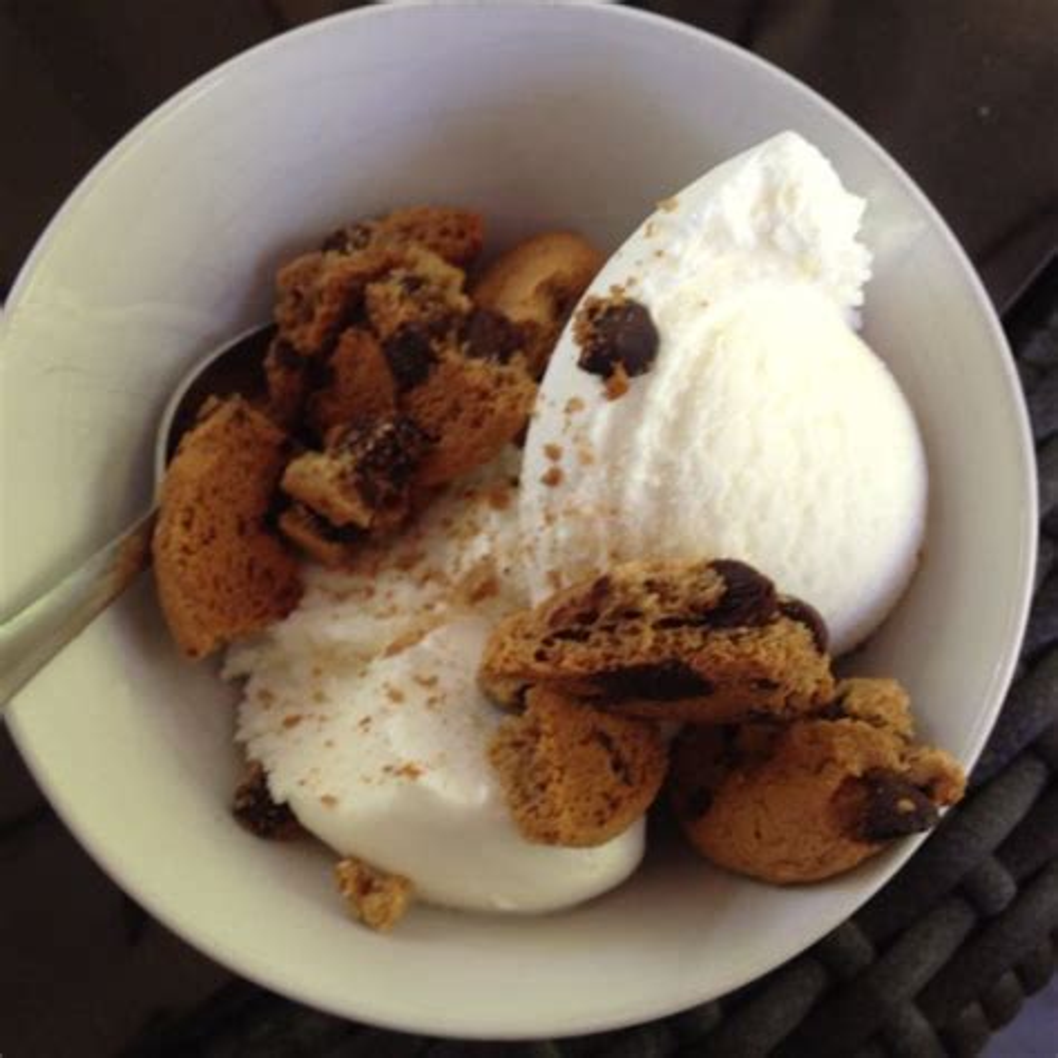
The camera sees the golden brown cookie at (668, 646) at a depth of 26.3 cm.
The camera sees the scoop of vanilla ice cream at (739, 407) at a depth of 28.7 cm.
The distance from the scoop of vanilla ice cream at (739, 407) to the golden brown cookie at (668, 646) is 4.1 cm.
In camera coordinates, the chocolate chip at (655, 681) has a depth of 26.6 cm.
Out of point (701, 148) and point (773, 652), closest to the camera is point (773, 652).
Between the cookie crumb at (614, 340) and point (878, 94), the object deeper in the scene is point (878, 94).
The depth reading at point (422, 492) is 30.9 cm.
